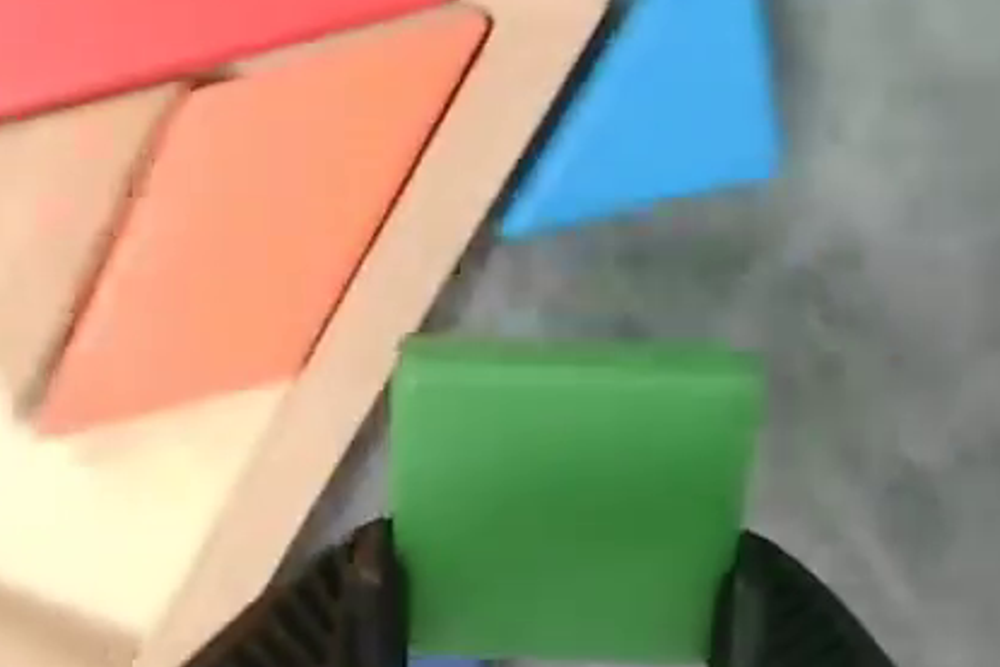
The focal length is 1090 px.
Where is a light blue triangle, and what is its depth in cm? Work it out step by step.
Location: (671, 66)
Endpoints: (613, 36), (784, 136)
Span in the image = sqrt((784 - 613)^2 + (136 - 36)^2) = 198 px
Physical span ≈ 2.4 cm
Distance = focal length * physical span / span in the image = 1090 * 2.4 / 198 = 13.2 cm
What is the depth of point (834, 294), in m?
0.149
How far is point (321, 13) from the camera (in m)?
0.122
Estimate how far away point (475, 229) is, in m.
0.143
